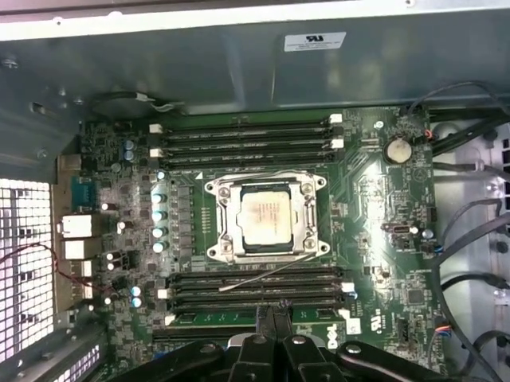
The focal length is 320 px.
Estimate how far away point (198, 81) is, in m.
0.210
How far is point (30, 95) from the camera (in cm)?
18.4
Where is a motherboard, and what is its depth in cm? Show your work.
Pixel: (314, 196)
Edge pixels: (103, 247), (433, 235)
Size in pixels = sqrt((433 - 103)^2 + (247 - 235)^2) = 330 px
Physical size ≈ 28.3 cm
Distance from the camera = focal length * physical size / size in pixels = 320 * 28.3 / 330 = 27.4 cm
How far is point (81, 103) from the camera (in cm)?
22.5
